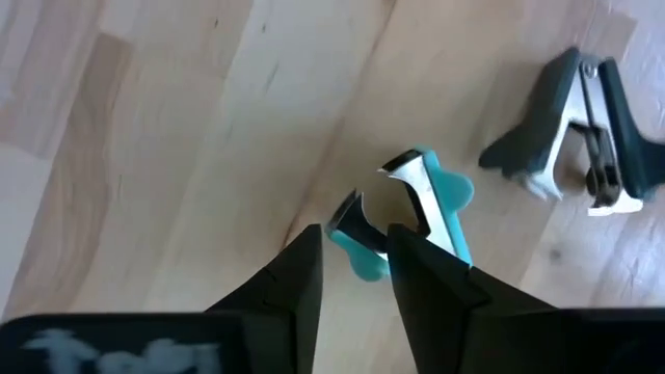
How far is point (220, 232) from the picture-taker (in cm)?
11.8

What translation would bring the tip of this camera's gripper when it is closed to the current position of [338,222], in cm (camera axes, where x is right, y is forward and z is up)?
(-0.8, 0.9, 0.6)

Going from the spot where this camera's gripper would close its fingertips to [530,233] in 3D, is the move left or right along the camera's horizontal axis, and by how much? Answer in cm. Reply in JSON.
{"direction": "right", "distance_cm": 6.5}

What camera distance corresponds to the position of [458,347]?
0.065 meters

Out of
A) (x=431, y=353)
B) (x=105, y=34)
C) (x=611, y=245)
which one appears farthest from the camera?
(x=611, y=245)

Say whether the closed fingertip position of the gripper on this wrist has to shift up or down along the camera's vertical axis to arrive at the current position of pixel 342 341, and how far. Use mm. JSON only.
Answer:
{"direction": "down", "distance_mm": 39}

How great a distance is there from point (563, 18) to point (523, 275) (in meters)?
0.096

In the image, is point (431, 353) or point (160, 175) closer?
point (431, 353)

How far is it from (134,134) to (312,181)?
61 millimetres

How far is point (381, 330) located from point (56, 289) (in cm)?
11.5

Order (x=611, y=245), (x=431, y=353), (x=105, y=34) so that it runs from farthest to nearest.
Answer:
1. (x=611, y=245)
2. (x=105, y=34)
3. (x=431, y=353)

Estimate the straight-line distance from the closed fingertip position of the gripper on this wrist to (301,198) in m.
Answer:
0.027

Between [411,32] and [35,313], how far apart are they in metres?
0.163

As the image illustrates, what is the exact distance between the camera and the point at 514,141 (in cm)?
12.0

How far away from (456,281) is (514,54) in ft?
0.300

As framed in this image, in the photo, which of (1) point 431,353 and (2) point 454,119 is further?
(2) point 454,119

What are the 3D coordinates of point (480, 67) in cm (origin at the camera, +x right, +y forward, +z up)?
(5.3, 11.9, 4.2)

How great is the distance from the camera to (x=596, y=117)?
0.373ft

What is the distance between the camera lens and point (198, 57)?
4.36 inches

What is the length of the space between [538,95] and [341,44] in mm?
73

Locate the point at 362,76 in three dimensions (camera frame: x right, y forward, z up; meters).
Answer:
(0.011, 0.116, 0.038)

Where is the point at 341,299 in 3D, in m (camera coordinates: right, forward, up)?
(0.004, 0.124, -0.041)

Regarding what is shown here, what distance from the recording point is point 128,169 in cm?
11.3

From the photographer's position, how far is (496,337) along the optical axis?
53 mm

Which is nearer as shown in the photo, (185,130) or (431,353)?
(431,353)

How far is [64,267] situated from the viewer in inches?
4.51

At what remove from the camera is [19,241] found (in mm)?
113
